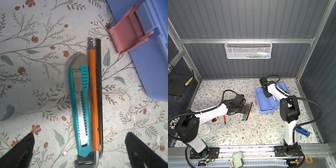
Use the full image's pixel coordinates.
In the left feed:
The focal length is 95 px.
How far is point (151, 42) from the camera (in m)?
0.133
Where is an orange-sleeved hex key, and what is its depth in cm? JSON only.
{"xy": [94, 94], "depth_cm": 16.1}
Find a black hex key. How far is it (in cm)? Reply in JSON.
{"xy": [99, 87], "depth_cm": 16.8}
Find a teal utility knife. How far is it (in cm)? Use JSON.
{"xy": [79, 101], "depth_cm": 16.9}
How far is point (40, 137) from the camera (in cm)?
15.6
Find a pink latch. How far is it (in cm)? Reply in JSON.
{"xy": [126, 38], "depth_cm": 15.8}
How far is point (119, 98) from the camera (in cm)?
18.1
